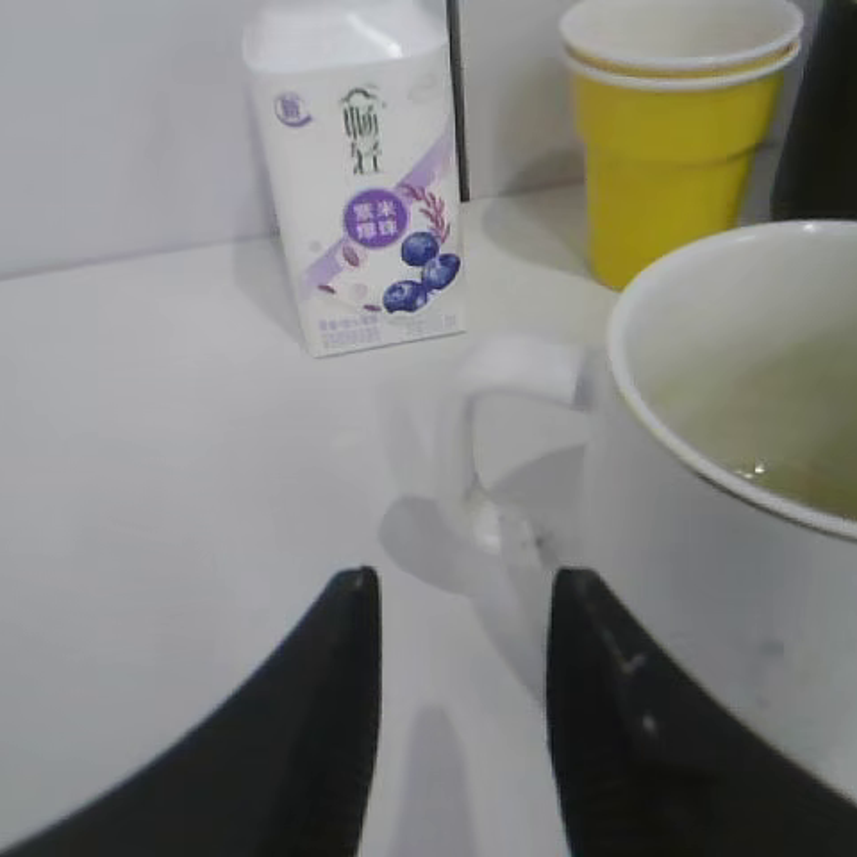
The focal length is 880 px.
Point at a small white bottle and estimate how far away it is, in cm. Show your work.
Pixel: (352, 84)
Edges: (272, 180), (455, 164)
Size in the image = sqrt((455 - 272)**2 + (180 - 164)**2) = 184 px
Actual size ~ 5.4 cm
Distance from the camera = focal length * actual size / size in the image = 880 * 5.4 / 184 = 25.8 cm
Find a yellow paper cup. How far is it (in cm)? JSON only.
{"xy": [668, 141], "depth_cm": 26.4}
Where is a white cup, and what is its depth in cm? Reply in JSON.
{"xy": [847, 634], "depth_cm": 11.7}
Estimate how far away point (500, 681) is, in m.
0.191
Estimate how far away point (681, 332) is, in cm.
16.8
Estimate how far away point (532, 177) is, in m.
0.375
